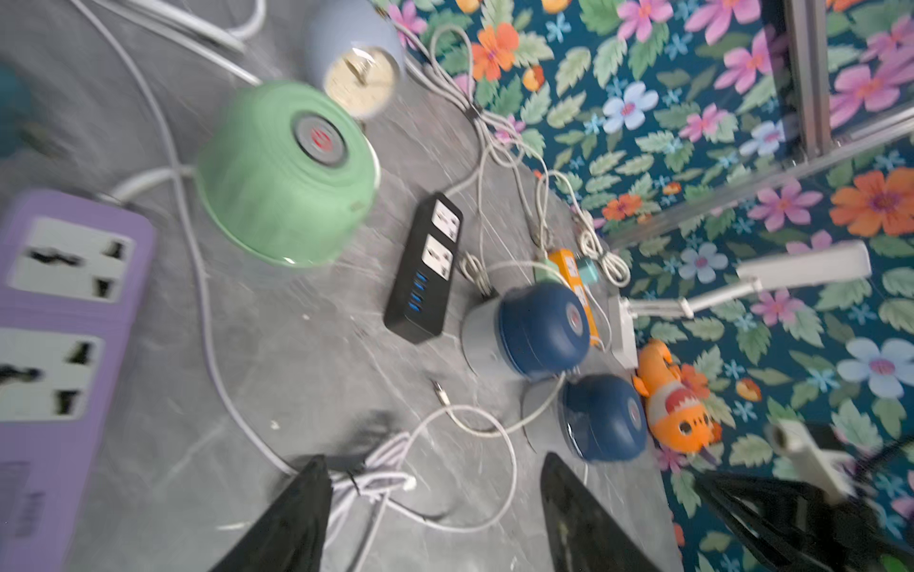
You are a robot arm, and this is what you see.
How far does the black power strip at pixel (417,304) extend at its longest?
Options: 102 mm | 157 mm | 243 mm
157 mm
Could you tell me the width of the black power strip at pixel (417,304)?
Options: 33 mm | 90 mm | 55 mm | 148 mm
55 mm
Quick one: depth of the black power strip at pixel (417,304)?
Options: 148 mm | 285 mm
285 mm
Which is at less depth: the round grey button at pixel (319,137) or the orange plush toy at pixel (677,413)?
Options: the round grey button | the orange plush toy
the round grey button
